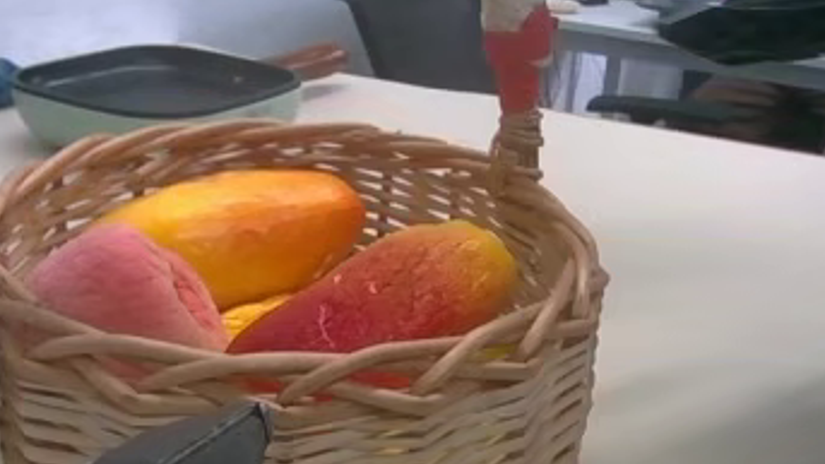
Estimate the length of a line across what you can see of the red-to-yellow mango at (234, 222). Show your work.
Physical size ≈ 4.7 cm
Endpoints: (221, 174), (255, 299)
Size in pixels = √((255 − 221)² + (299 − 174)²) = 130 px
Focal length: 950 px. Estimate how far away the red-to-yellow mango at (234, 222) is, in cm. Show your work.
Depth = focal length × physical size ÷ size in pixels = 950 × 4.7 ÷ 130 = 34.3 cm
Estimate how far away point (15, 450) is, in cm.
23.0
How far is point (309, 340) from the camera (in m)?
0.269
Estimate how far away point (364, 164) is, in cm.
37.8
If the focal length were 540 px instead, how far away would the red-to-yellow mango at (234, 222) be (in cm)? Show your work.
Depth = focal length × physical size ÷ size in pixels = 540 × 4.7 ÷ 130 = 19.5 cm
